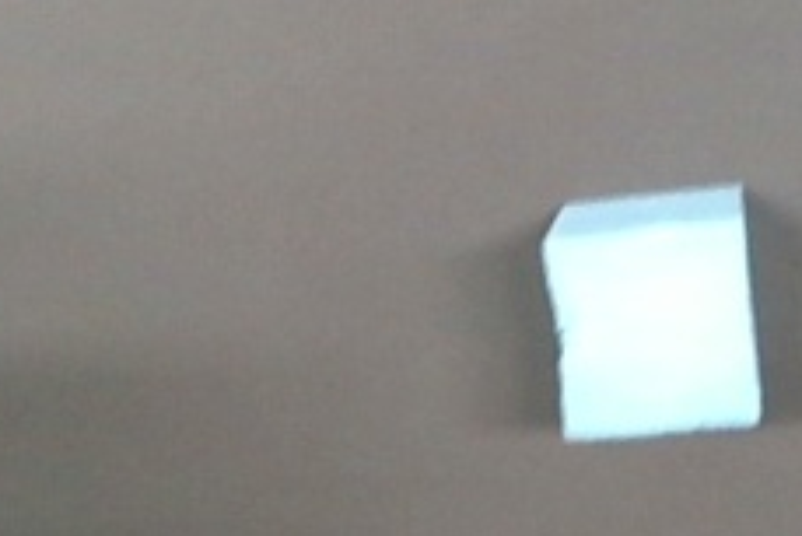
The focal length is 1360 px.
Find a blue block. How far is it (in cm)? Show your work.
Pixel: (649, 296)
Edges: (560, 323), (751, 305)
Apparent size = sqrt((751 - 560)^2 + (323 - 305)^2) = 192 px
Actual size: about 5.5 cm
Depth = focal length * actual size / apparent size = 1360 * 5.5 / 192 = 39.0 cm
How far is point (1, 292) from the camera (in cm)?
48.1
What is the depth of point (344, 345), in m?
0.469
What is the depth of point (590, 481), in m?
0.471
